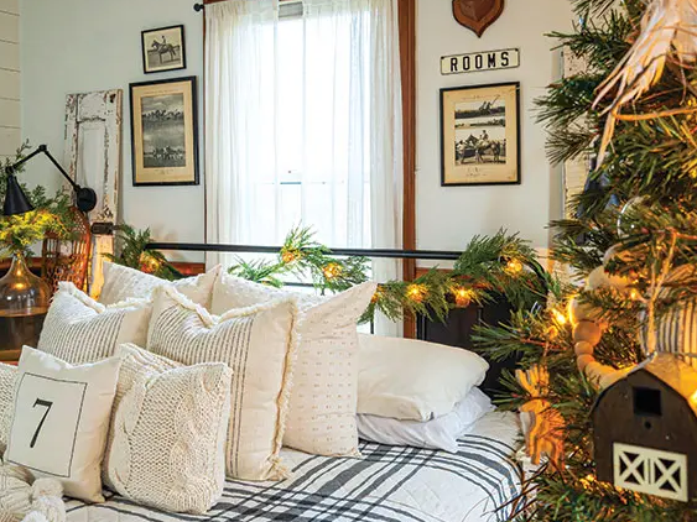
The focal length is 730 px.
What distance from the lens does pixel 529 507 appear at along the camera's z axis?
92 centimetres

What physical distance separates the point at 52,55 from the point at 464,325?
275 centimetres

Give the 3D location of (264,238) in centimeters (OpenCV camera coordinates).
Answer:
(-38, -10, 331)

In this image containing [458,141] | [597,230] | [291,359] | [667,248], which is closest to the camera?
[667,248]

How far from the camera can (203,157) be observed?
350cm

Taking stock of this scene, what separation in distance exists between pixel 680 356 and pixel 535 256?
6.85 feet

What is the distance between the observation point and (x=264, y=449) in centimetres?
194

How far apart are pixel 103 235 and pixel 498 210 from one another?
2.02 meters

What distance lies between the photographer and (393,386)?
2300mm

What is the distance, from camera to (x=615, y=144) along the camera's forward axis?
0.77 metres

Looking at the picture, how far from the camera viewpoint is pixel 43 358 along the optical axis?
6.45 feet

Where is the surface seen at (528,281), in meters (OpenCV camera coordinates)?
(0.64, 0.07, 2.63)

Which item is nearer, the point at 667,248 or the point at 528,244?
the point at 667,248

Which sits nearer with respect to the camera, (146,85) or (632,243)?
(632,243)

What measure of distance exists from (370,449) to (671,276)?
5.29 feet

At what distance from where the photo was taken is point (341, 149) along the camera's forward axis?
10.2ft

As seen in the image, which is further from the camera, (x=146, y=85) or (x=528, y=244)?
(x=146, y=85)

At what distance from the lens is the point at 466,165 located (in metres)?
2.91

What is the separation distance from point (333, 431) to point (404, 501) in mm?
387

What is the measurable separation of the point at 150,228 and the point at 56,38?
125 centimetres

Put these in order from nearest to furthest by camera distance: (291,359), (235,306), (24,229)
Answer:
(291,359), (235,306), (24,229)

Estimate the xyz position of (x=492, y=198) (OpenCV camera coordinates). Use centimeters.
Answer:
(56, -25, 288)

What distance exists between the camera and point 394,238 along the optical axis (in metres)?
3.01
